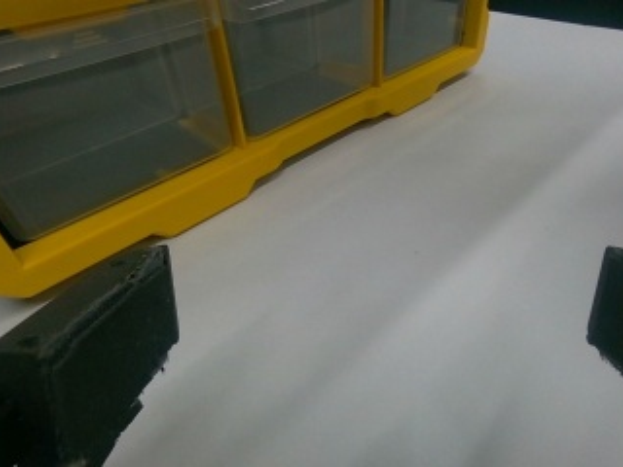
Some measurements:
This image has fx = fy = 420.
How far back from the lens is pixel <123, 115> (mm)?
about 199 mm
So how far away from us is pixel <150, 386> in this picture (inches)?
about 6.6 in
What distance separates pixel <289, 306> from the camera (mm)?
about 192 mm
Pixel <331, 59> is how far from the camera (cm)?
about 26.9 cm
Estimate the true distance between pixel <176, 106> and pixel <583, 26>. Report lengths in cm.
about 49.5 cm
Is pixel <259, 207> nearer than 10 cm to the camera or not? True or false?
false
